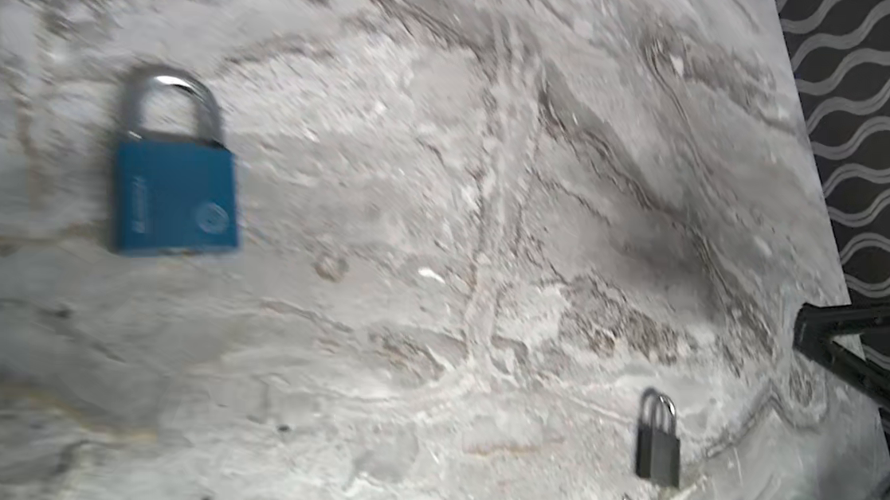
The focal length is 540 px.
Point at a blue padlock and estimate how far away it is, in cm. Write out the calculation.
Pixel: (178, 216)
Edge pixels: (176, 68), (176, 252)
Span in the image = 252 − 68 = 184 px
Real span ≈ 6.5 cm
Depth = focal length × real span / span in the image = 540 × 6.5 / 184 = 19.1 cm
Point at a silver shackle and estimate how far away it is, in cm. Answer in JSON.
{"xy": [156, 76], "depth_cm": 19.4}
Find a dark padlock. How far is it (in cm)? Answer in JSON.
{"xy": [656, 412], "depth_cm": 34.3}
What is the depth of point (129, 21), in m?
0.194
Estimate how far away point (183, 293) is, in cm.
18.7
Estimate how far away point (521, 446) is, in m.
0.268
